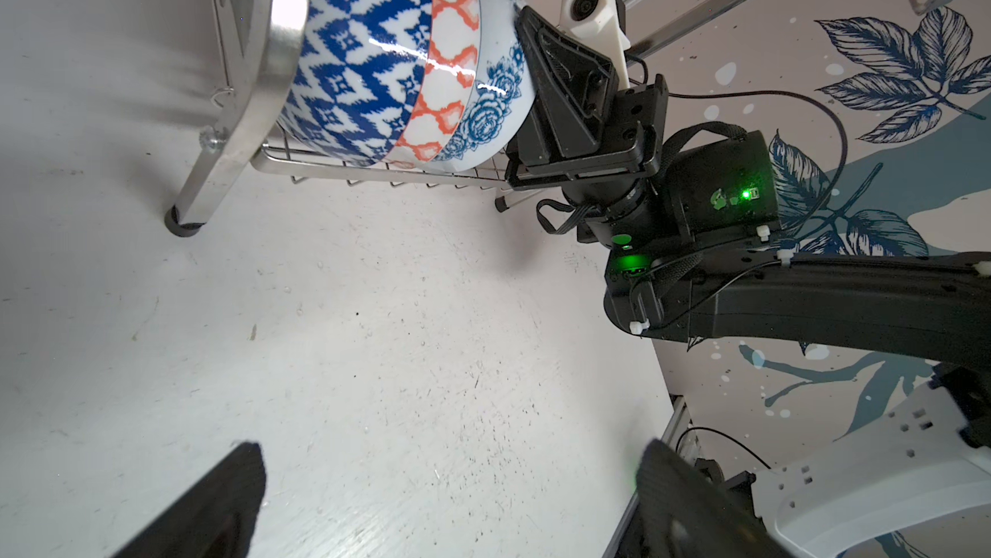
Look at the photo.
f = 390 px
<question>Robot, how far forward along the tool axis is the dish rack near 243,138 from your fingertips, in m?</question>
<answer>The dish rack near 243,138: 0.08 metres.</answer>
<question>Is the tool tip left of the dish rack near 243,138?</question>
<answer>No</answer>
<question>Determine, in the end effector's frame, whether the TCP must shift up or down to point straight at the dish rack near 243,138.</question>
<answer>Move up.</answer>
